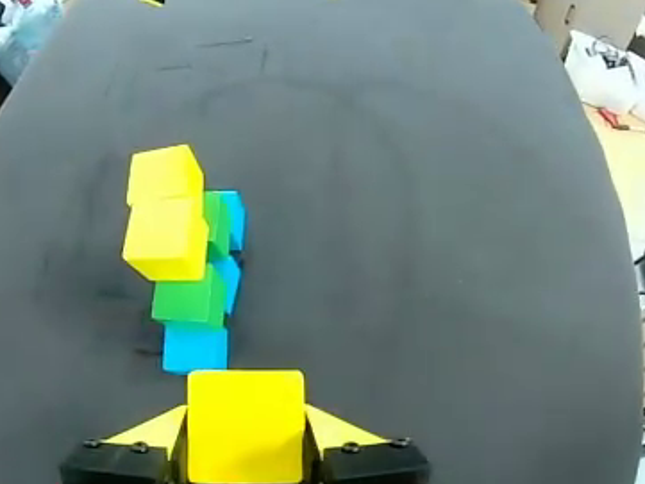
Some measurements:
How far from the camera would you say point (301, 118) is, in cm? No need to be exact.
Roughly 29 cm from the viewpoint.
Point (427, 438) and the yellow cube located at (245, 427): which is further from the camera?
Point (427, 438) is more distant.
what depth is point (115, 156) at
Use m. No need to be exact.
Around 0.28 m.
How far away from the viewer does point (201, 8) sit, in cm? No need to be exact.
Estimated at 38 cm.
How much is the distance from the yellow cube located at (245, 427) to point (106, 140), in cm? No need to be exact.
30 cm or so.
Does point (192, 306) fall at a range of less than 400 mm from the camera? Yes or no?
yes
